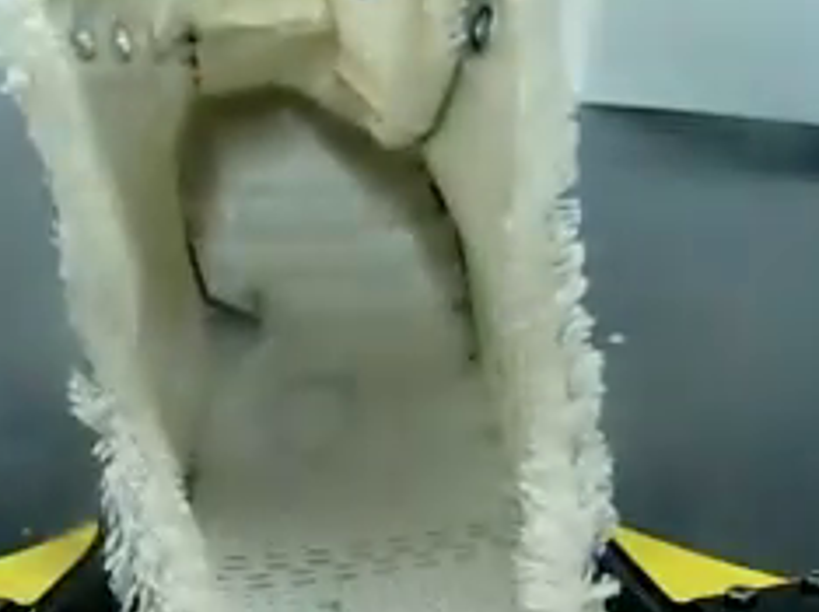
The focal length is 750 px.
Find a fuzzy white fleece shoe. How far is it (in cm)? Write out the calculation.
Pixel: (393, 568)
Edges: (88, 365), (577, 276)
Size in pixels = sqrt((577 - 88)**2 + (365 - 276)**2) = 497 px
Actual size ~ 7.0 cm
Depth = focal length * actual size / size in pixels = 750 * 7.0 / 497 = 10.6 cm
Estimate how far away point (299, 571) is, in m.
0.112
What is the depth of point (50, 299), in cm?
19.8
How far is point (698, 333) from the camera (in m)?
0.206
